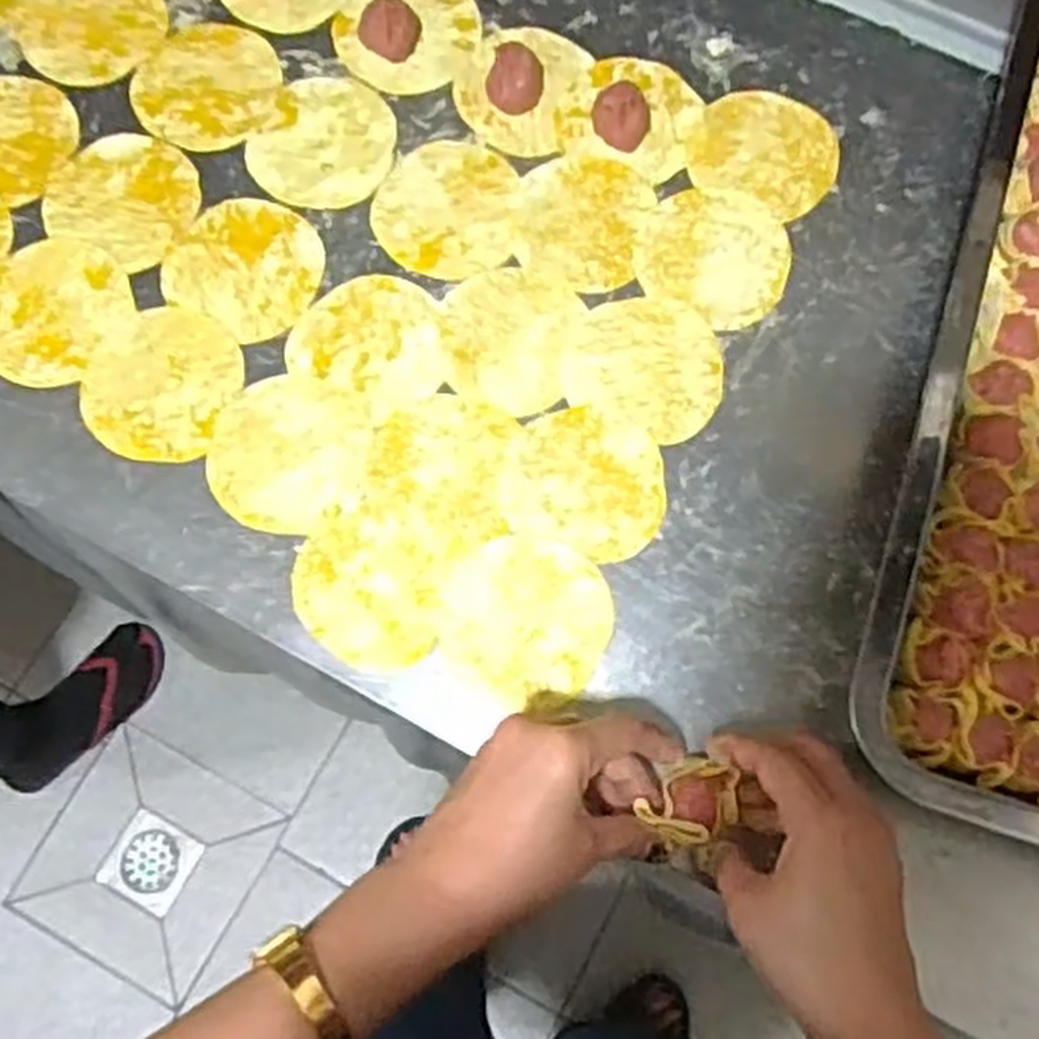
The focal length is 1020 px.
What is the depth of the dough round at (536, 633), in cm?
50.0
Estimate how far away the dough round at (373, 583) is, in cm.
50.0
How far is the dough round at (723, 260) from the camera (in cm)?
55.8
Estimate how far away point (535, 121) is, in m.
0.568
